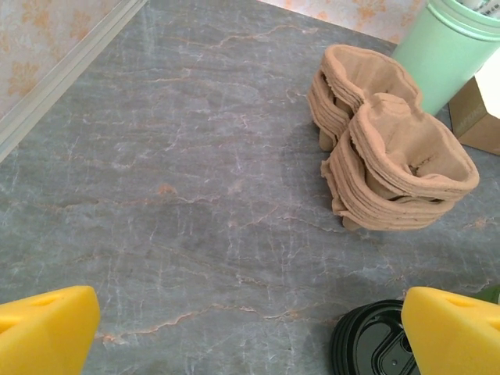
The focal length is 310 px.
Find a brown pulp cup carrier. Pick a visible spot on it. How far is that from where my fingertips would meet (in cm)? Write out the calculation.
Where the fingertips would meet: pixel (250, 301), depth: about 9.4 cm
Brown pulp cup carrier: pixel (408, 150), depth: about 31.1 cm
Ahead = object depth - fingertip depth = 31.1 - 9.4 = 21.7 cm
Right of the fingertips: about 16.5 cm
Down from the fingertips: about -7.3 cm
Distance = sqrt(ahead^2 + right^2 + down^2) = sqrt(21.7^2 + 16.5^2 + (-7.3)^2) = 28.2 cm
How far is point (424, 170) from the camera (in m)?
0.296
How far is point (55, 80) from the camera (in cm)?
41.0
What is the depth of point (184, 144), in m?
0.369
